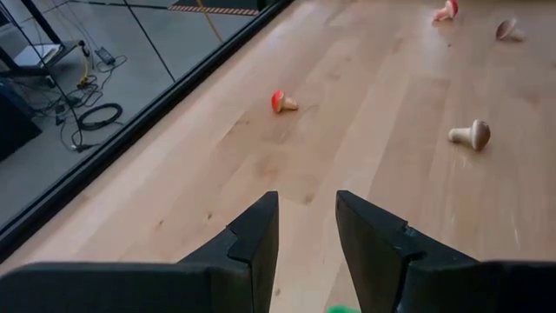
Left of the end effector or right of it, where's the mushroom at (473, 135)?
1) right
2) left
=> 1) right
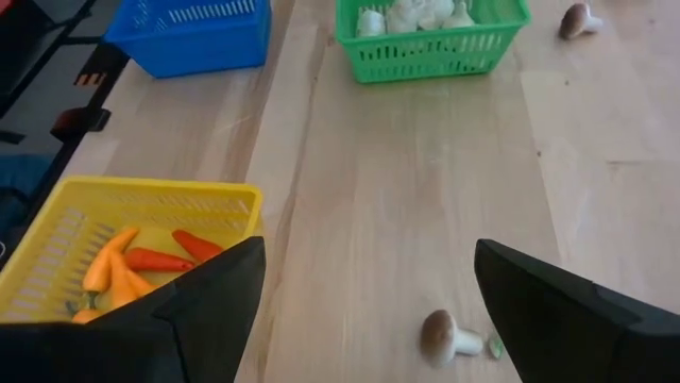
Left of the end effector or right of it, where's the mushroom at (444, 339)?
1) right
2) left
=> 1) right
